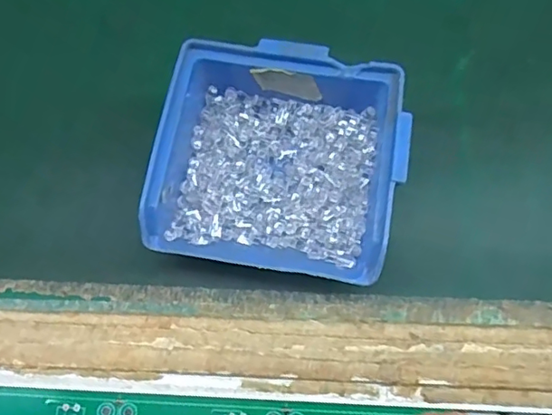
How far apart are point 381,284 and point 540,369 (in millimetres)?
77

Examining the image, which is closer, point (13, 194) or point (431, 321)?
point (431, 321)

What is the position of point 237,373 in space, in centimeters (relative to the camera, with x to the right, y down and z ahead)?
(-1.7, 7.5, 25.6)

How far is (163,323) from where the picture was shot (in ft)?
0.860

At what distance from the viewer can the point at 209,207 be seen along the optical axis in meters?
0.263

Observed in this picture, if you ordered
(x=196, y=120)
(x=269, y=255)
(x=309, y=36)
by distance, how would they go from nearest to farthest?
1. (x=269, y=255)
2. (x=196, y=120)
3. (x=309, y=36)

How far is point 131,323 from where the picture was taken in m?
0.262

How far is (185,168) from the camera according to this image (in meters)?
0.267

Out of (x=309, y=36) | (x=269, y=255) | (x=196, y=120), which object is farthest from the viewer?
(x=309, y=36)

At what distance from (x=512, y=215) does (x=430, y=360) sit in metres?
0.082

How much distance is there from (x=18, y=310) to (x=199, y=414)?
9.8 cm

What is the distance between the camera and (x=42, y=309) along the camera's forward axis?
26.5 cm

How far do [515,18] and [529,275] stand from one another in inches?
5.37

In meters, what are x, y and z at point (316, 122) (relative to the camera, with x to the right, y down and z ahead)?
(0.020, -0.041, 0.275)

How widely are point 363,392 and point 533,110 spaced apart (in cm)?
16.6

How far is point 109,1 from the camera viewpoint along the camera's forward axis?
319 millimetres

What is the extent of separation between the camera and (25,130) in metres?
0.304

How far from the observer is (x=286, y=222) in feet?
0.861

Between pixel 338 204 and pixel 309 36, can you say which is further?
pixel 309 36

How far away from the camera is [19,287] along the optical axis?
0.268 meters

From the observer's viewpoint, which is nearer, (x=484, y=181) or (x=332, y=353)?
(x=332, y=353)

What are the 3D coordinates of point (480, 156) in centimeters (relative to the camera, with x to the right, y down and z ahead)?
(10.3, -2.6, 28.5)

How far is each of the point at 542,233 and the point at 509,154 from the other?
4.3cm
